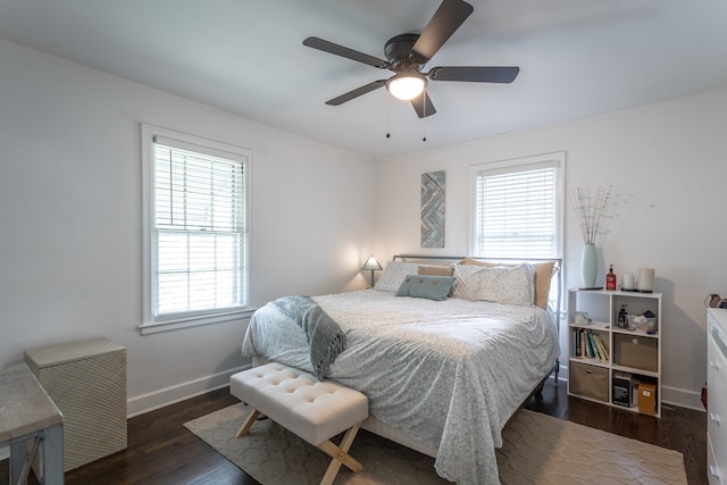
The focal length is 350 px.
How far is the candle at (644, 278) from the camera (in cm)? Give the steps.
Endpoints: (646, 267), (646, 292)
True size ≈ 20.4 cm
Size in the image = 292 − 267 = 25 px
Distance from the camera = focal length × true size ÷ size in the image = 350 × 20.4 ÷ 25 = 285.6 cm
